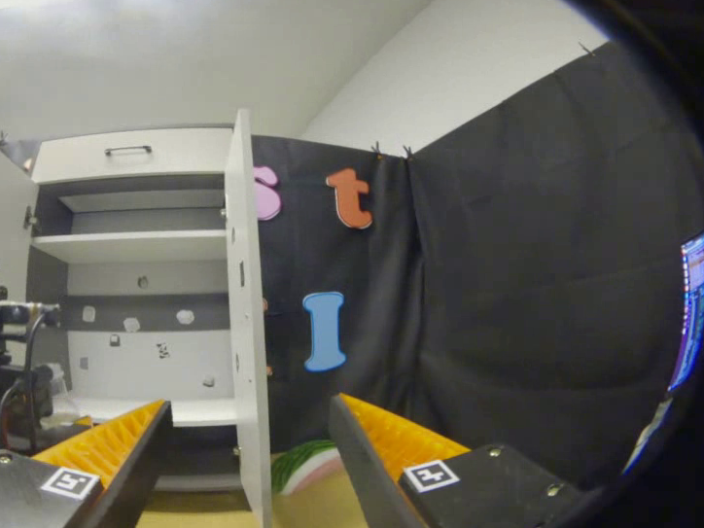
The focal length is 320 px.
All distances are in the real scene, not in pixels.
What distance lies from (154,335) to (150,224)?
1.260ft

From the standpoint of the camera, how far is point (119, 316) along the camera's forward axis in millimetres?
679

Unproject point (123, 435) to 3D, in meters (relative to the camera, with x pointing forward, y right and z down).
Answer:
(0.080, -0.083, 0.079)

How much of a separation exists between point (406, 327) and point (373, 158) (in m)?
0.839

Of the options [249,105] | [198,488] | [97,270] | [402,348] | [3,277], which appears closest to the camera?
[3,277]

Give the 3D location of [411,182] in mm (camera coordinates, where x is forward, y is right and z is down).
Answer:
(1407, 299, -421)

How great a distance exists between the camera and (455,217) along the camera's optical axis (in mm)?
1203

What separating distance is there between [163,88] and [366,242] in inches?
79.51

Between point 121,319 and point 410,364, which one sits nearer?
point 121,319

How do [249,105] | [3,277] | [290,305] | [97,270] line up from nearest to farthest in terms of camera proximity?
[3,277] < [97,270] < [290,305] < [249,105]

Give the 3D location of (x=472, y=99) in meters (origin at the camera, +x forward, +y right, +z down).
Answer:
(1.236, 0.654, -0.854)

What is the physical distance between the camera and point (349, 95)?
2.142 meters

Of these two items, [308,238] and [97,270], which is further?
[308,238]

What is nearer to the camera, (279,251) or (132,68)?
(279,251)

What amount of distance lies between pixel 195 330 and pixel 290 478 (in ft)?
1.892

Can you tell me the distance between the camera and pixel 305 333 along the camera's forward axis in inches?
40.91

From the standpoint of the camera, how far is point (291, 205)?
1093 mm

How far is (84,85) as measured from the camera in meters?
1.251

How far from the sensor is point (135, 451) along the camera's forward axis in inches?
2.86

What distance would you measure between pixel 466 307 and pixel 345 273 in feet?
1.591

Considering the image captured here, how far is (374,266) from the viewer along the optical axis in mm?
1228

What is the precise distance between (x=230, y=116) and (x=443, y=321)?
8.074 feet

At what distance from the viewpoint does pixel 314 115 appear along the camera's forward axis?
2.601m
